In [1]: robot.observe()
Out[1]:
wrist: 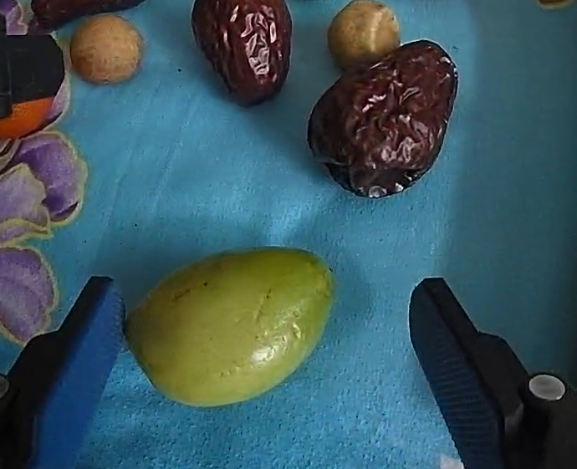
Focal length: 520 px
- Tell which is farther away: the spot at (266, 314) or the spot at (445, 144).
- The spot at (445, 144).
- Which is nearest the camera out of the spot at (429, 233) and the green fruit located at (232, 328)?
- The green fruit located at (232, 328).
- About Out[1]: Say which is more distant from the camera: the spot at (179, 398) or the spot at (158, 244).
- The spot at (158, 244).
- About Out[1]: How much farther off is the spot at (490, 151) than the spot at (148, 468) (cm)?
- 2.7 centimeters.
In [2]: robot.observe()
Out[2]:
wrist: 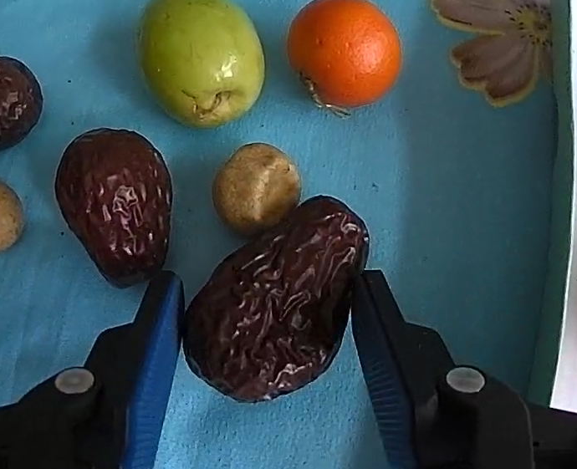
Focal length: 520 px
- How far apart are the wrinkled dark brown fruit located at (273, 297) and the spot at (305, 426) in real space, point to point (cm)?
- 4.3 centimeters.
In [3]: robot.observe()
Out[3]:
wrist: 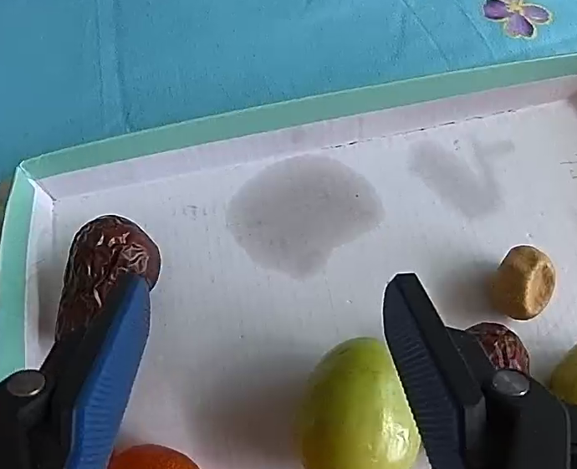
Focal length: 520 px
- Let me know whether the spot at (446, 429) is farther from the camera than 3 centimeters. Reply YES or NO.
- YES.
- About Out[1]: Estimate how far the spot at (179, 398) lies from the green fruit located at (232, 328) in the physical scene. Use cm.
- 2.4 centimeters.
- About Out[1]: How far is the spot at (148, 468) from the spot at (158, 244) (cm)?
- 6.7 centimeters.
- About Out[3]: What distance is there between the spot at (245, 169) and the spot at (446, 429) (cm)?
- 15.8 centimeters.
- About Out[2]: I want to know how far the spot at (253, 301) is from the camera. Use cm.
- 11.8 centimeters.
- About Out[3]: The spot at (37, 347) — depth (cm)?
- 18.2 centimeters.
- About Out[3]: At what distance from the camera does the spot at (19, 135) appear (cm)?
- 23.6 centimeters.
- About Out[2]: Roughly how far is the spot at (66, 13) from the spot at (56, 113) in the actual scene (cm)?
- 5.0 centimeters.
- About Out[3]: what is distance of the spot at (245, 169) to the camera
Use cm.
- 21.7 centimeters.
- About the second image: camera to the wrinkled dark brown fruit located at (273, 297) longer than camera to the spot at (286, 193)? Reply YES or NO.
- NO.
